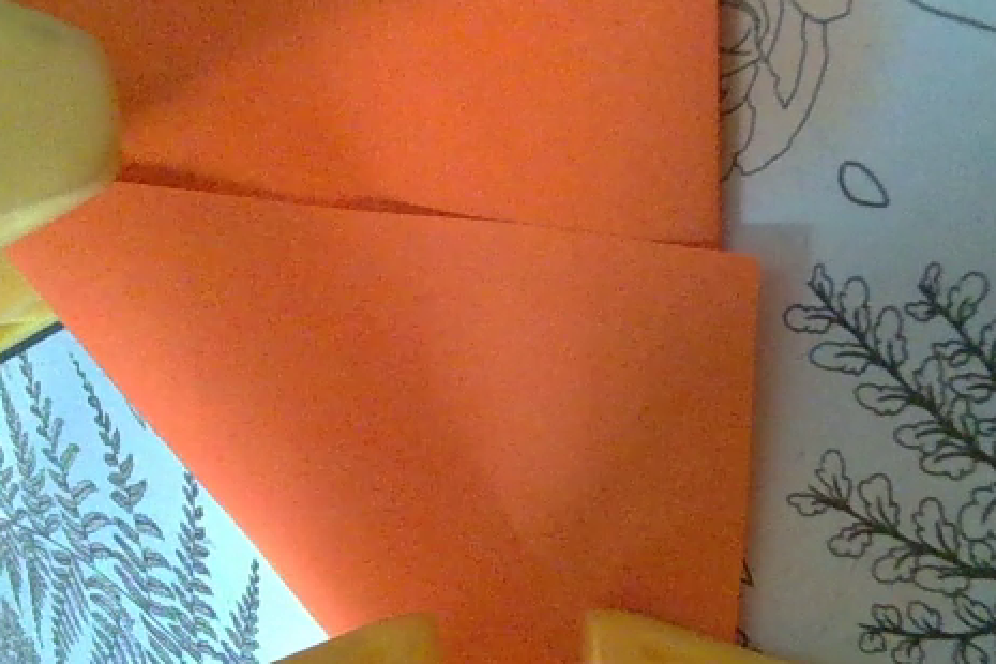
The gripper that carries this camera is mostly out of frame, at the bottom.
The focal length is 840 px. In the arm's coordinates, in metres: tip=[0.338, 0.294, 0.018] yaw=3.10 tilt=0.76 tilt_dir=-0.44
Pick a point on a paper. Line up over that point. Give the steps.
Paper: at (414, 356)
Where the gripper would land: (519, 650)
Gap right in the image: about -0.012 m
Gap up in the image: about 0.034 m
Image right, in the arm's axes = (cos(yaw), sin(yaw)) = (cos(3.10), sin(3.10)) = (-0.999, 0.042)
Image up, in the arm's axes = (-sin(yaw), cos(yaw)) = (-0.042, -0.999)
Move = gap right * image right + gap up * image up = -0.012 * (-0.999, 0.042) + 0.034 * (-0.042, -0.999) = (0.011, -0.034) m
Target = tip + move = (0.338, 0.294) + (0.011, -0.034) = (0.349, 0.260) m
Distance to move = sqrt(0.011^2 + (-0.034)^2) = 0.036 m
Already lined up (within 0.02 m)? 0.036 >= 0.02, so no
